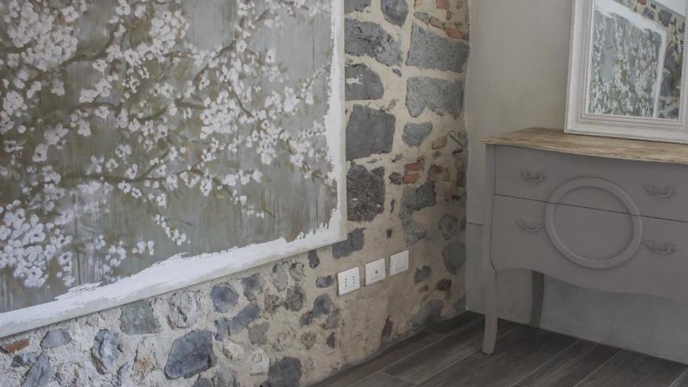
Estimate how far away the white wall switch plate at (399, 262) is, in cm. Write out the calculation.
Edges: (408, 251), (389, 275)
Physical size: about 13.3 cm
Size in the image = sqrt((408 - 389)^2 + (275 - 251)^2) = 31 px
Focal length: about 790 px
Depth = focal length * physical size / size in the image = 790 * 13.3 / 31 = 338.9 cm
